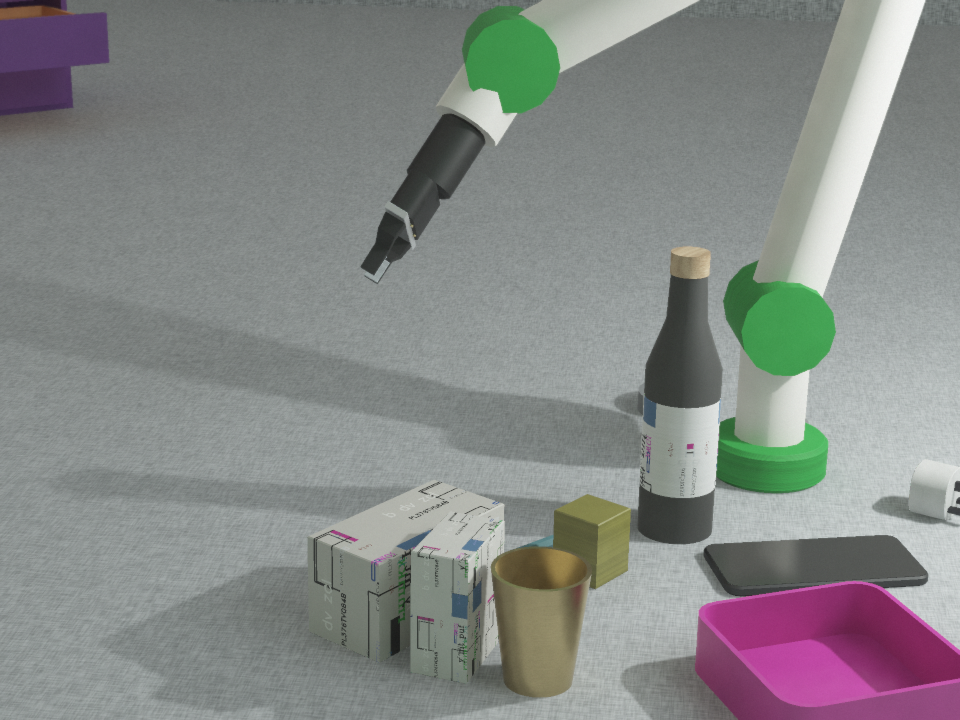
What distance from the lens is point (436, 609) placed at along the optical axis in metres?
1.122

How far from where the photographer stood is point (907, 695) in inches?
41.41

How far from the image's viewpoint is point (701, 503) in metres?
1.336

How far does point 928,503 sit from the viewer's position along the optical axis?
1384mm

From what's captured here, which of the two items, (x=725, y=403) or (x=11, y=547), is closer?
(x=11, y=547)

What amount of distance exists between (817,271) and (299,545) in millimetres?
477

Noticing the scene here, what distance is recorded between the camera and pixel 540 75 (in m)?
1.402

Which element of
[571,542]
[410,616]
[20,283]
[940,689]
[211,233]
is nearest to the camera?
[940,689]

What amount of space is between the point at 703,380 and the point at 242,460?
43.0cm

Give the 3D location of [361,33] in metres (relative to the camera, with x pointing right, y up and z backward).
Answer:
(-0.269, 0.741, -3.859)

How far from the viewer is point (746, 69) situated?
3478 mm

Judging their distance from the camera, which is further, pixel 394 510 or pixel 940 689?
pixel 394 510

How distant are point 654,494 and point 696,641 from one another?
171mm

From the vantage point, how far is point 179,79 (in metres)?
3.265

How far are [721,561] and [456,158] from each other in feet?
1.296

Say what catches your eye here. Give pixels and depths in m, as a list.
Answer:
- bottle (681, 411): 1.305 m
- box (378, 567): 1.133 m

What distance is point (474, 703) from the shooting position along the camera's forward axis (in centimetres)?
111.0

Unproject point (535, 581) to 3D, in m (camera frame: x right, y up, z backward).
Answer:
(0.037, -0.149, -1.146)
